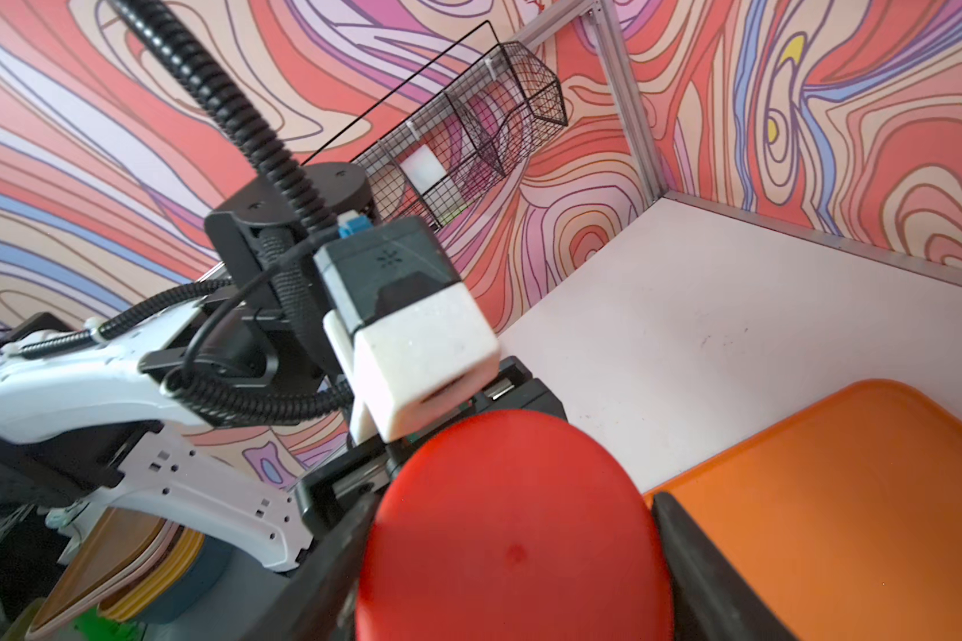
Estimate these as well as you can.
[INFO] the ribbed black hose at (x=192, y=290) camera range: 26 centimetres.
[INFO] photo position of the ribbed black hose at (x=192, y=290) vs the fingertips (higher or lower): Higher.
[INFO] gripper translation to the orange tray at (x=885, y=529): Right 31 centimetres, down 22 centimetres, forward 15 centimetres.
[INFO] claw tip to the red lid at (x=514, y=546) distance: 2 centimetres.
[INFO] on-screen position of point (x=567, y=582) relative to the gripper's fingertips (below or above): Below.
